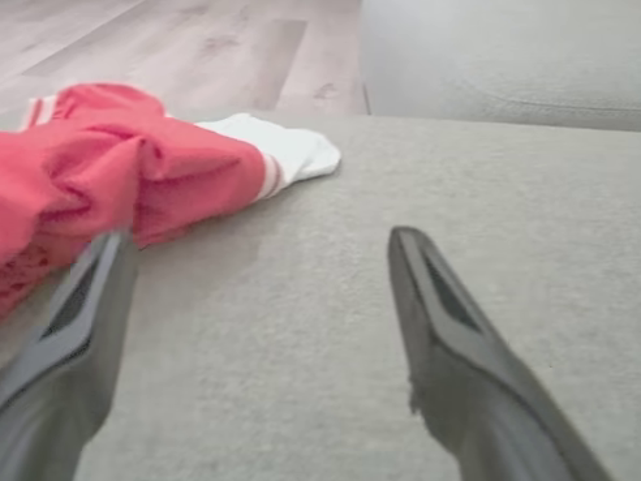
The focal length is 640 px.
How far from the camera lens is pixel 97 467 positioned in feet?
0.64

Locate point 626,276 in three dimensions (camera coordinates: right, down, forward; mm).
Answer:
(130, 15, 286)

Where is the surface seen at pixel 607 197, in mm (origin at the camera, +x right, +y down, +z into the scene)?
(151, -23, 352)

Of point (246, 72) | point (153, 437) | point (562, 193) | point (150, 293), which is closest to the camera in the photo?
point (153, 437)

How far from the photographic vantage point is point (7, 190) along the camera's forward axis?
0.674 feet

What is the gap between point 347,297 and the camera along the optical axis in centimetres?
26.4

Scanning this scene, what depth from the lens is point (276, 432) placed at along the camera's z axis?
0.685 feet

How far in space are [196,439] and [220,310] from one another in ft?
0.20

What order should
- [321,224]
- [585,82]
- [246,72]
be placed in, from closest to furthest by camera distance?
[321,224] < [585,82] < [246,72]

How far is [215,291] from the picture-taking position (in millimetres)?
262

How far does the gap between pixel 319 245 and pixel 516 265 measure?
8.6 centimetres

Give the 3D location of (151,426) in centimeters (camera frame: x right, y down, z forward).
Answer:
(-5.5, 6.1, 20.7)

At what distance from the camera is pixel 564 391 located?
230 millimetres

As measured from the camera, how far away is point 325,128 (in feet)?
1.40

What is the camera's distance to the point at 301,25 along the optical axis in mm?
2296

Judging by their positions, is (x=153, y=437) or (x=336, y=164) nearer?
(x=153, y=437)

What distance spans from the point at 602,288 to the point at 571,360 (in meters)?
0.05

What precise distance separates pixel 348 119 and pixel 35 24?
2.06 m

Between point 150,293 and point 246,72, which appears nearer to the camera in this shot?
point 150,293

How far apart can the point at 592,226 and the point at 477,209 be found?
0.05 meters

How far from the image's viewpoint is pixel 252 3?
263.0cm
